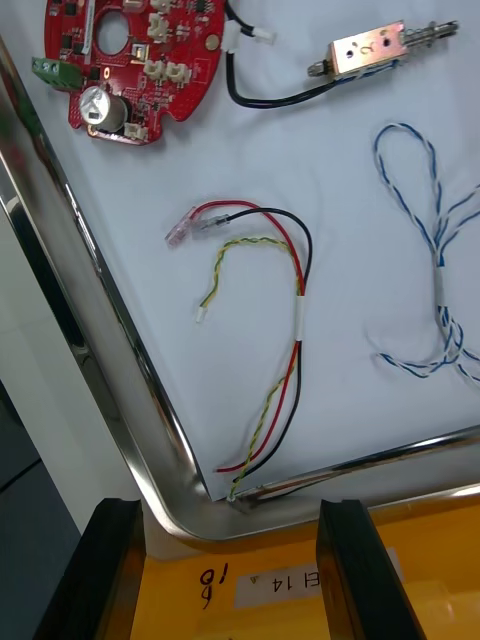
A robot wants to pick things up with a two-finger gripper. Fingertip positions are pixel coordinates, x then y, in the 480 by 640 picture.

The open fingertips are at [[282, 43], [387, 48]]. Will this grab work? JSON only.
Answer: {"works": false, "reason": "finger_hits_object"}

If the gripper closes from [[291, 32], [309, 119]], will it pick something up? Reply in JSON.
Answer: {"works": false, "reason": "misses"}

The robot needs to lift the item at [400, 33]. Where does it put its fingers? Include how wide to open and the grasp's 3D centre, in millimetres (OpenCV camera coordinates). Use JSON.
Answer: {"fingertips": [[357, 10], [371, 101]], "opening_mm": 36, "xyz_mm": [58, -114, 170]}

